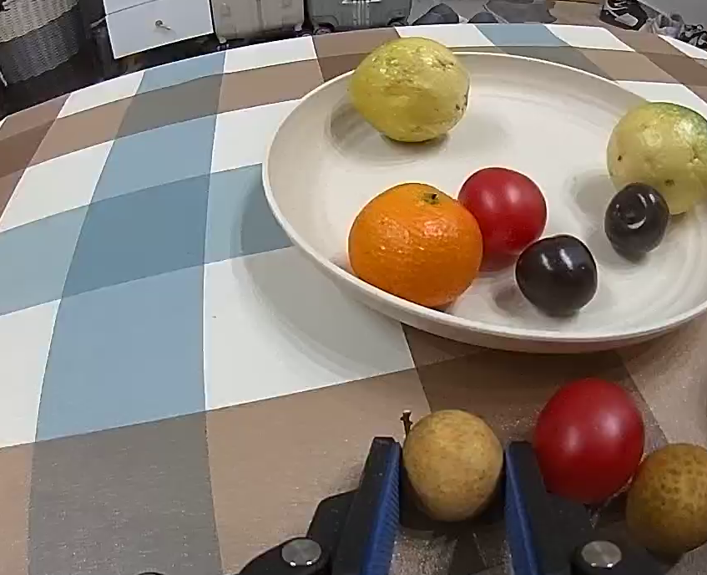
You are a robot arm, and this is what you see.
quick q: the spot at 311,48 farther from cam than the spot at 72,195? yep
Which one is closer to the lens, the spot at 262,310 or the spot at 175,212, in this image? the spot at 262,310
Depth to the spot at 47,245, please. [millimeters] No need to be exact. 237 mm
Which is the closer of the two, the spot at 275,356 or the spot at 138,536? the spot at 138,536
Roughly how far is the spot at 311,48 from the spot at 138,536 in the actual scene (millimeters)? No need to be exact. 367 mm
